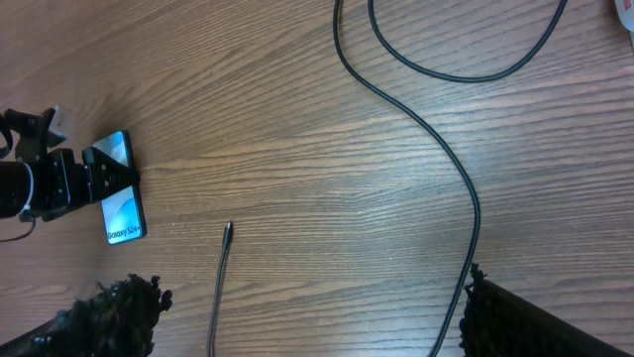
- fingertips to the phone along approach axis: 319mm
